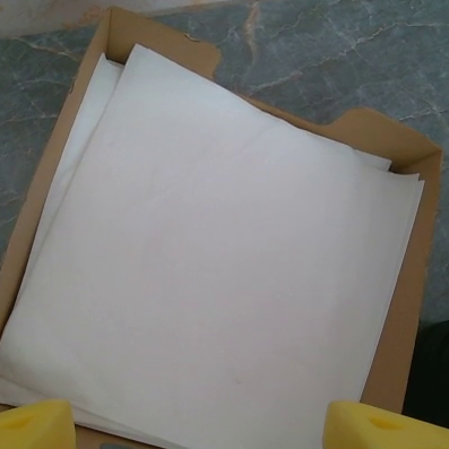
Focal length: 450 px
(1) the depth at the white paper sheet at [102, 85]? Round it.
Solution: Approximately 10 inches.
